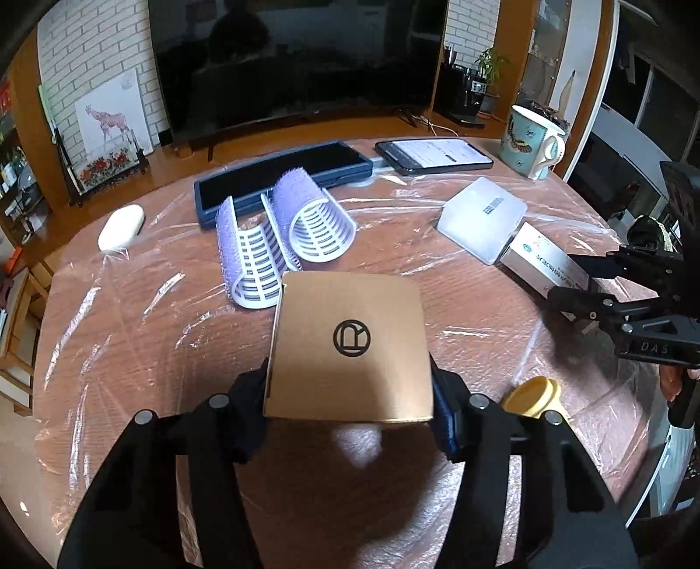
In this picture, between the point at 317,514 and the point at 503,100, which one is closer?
the point at 317,514

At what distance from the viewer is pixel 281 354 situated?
0.086 metres

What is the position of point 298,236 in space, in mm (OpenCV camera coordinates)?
(-28, -28, 149)

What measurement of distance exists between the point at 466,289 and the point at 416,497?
0.131 meters

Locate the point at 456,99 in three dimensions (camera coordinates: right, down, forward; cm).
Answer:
(59.8, -102.1, 111.6)

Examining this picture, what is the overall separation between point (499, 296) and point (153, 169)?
50.79 inches

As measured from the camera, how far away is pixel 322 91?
90.6 centimetres

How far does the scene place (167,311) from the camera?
0.481 feet

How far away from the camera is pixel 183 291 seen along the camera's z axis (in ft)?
0.512

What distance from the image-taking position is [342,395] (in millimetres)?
81

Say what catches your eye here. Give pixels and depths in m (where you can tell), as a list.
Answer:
- film-covered round table [153,350]
- brown cardboard box [350,337]: 0.090 m
- dark tablet [251,173]: 0.210 m

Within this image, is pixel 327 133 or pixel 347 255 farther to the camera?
pixel 327 133

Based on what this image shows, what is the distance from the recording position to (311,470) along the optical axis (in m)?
0.103

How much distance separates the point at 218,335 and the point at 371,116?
4.414 ft

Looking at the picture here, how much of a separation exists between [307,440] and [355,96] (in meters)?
1.257

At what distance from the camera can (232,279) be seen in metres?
0.129

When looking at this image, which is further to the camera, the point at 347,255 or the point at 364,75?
the point at 364,75

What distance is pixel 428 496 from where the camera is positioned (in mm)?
95
